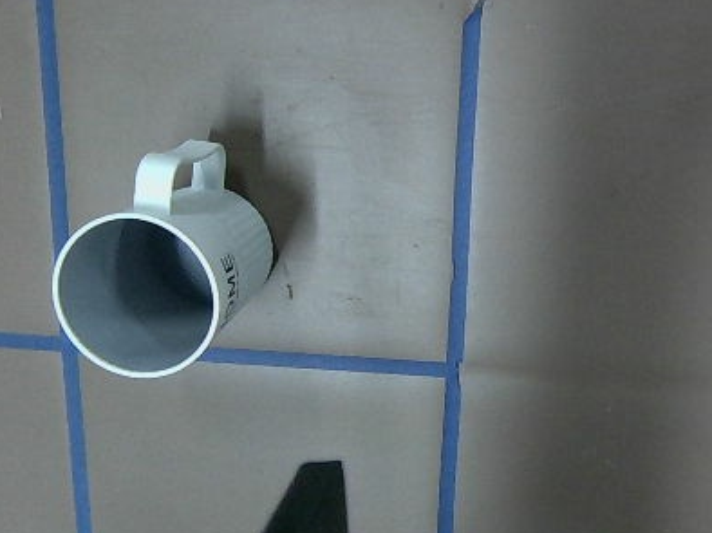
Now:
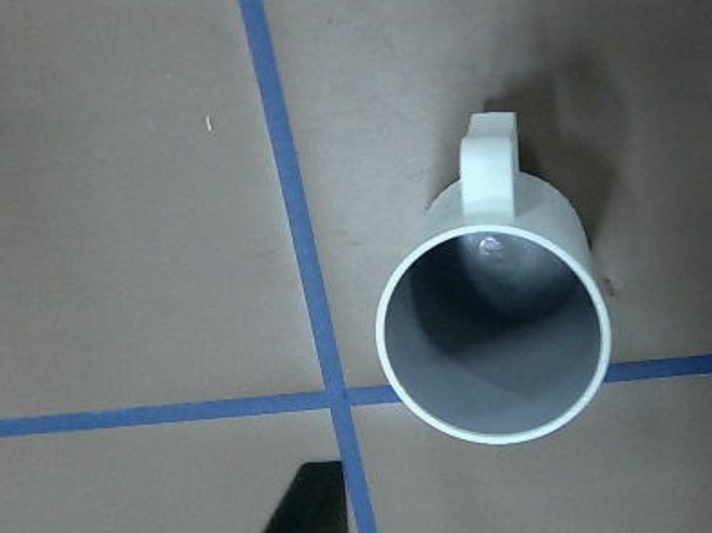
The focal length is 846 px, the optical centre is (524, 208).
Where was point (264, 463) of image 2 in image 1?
[0, 388]
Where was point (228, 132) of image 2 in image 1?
[14, 119]
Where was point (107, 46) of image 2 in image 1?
out of view
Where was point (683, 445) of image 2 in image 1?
[336, 428]
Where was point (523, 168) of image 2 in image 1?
[229, 187]
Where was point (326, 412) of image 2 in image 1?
[58, 355]
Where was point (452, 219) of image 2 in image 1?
[134, 206]
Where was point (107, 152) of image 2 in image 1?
out of view
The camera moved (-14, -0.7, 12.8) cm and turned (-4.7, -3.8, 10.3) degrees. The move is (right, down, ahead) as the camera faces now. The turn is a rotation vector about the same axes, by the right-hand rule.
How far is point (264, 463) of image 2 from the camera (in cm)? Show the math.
Match in image 1: (0, 388)
Lens distortion: small
Without the rotation = (0, 388) rotated by (4.7, 3.8, -10.3) degrees = (115, 392)
Parallax in x = 115 − 264 = -149 px
Pixels from centre = 115 − 524 = -409 px
Depth = (focal length × move right − pixels from centre × move ahead) ÷ parallax = (846 × (-14) − (-409) × 12.8) ÷ (-149) = (-11844 − (-5235.2)) ÷ (-149) = -6608.8 ÷ (-149) = 44.4 cm
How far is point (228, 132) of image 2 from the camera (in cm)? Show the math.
Match in image 1: (14, 119)
Lens distortion: small
Without the rotation = (14, 119) rotated by (4.7, 3.8, -10.3) degrees = (71, 139)
Parallax in x = 71 − 228 = -157 px
Pixels from centre = 71 − 524 = -453 px
Depth = (focal length × move right − pixels from centre × move ahead) ÷ parallax = (846 × (-14) − (-453) × 12.8) ÷ (-157) = (-11844 − (-5798.4)) ÷ (-157) = -6045.6 ÷ (-157) = 38.5 cm
